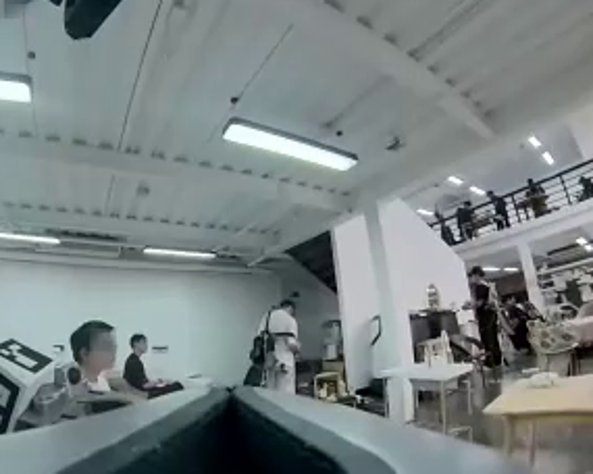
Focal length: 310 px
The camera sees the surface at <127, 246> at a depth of four hundred fifty-four centimetres.
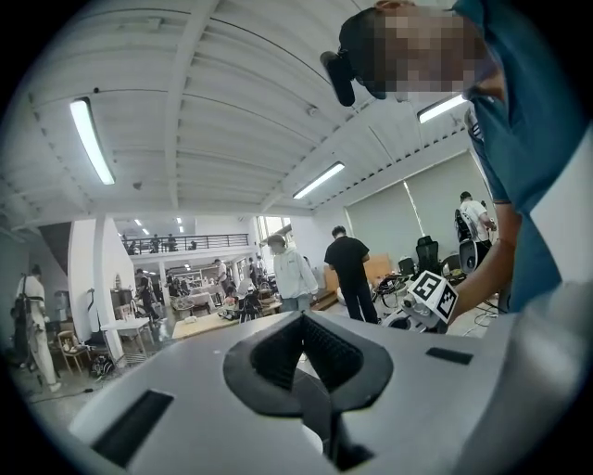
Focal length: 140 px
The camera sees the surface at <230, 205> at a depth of two hundred eighty-eight centimetres.
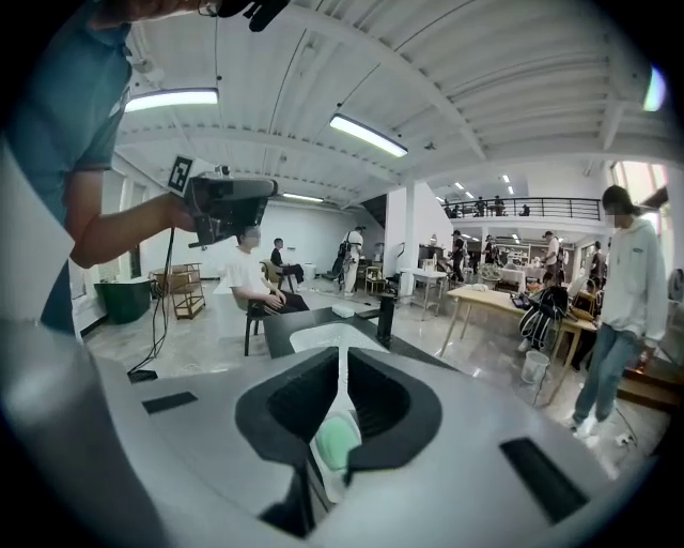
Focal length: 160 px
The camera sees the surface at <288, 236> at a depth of five hundred thirty-one centimetres.
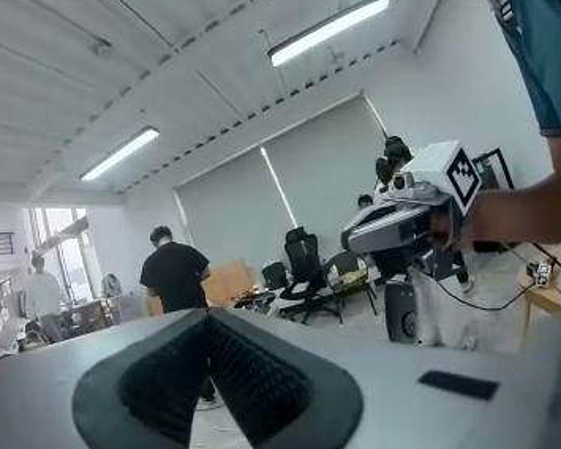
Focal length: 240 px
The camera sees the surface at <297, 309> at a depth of three hundred thirty-six centimetres.
